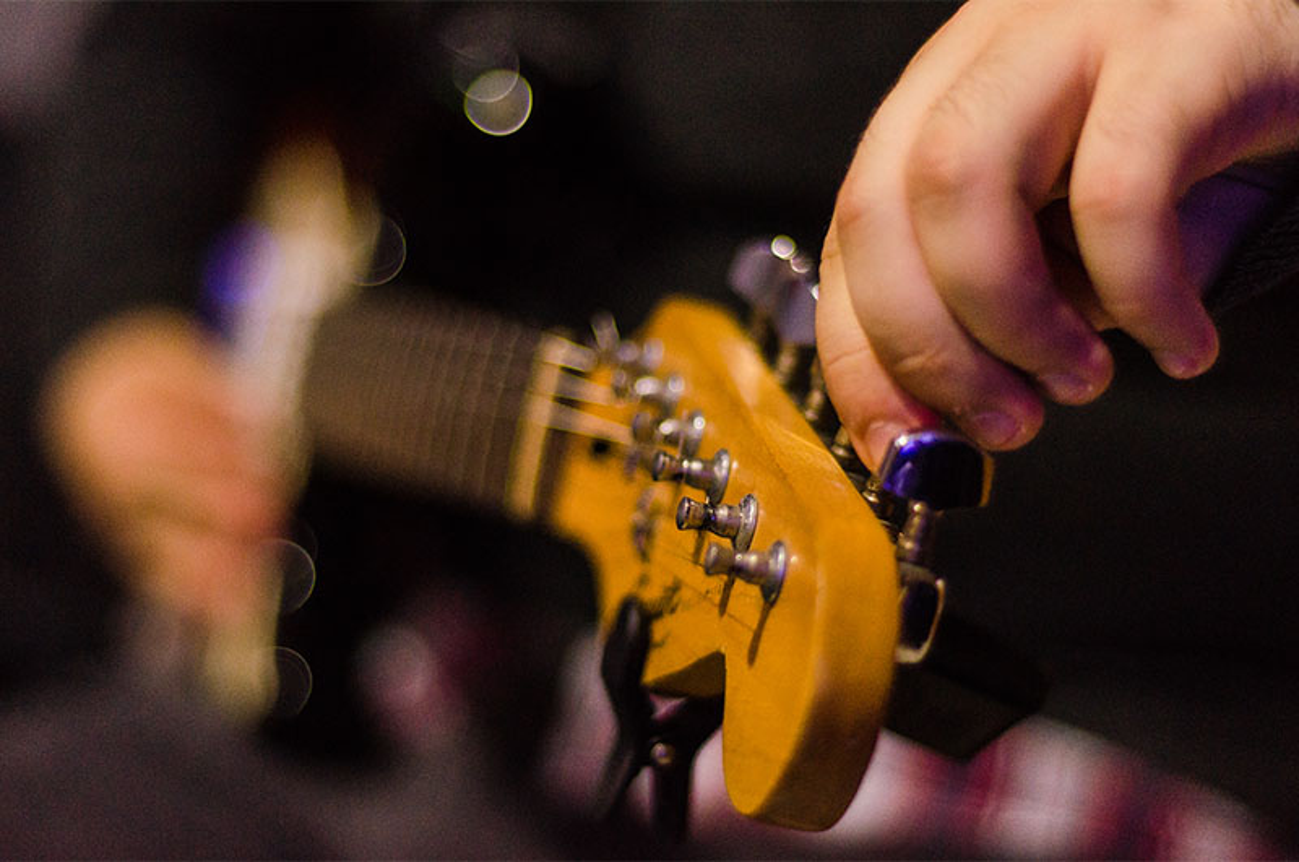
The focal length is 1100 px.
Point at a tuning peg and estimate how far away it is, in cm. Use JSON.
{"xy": [927, 486], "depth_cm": 23.7}
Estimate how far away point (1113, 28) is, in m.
0.228
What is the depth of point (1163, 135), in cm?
21.6
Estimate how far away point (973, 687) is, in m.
0.276
